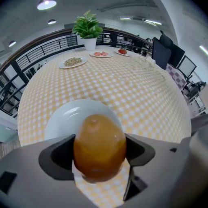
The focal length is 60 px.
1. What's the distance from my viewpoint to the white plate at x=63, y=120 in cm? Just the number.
11.9
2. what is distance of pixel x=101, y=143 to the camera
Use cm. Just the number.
6.5
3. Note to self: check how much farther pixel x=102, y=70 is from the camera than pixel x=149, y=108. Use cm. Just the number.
7.5
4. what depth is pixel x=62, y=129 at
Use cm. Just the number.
11.2
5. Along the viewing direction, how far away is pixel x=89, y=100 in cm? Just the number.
14.2
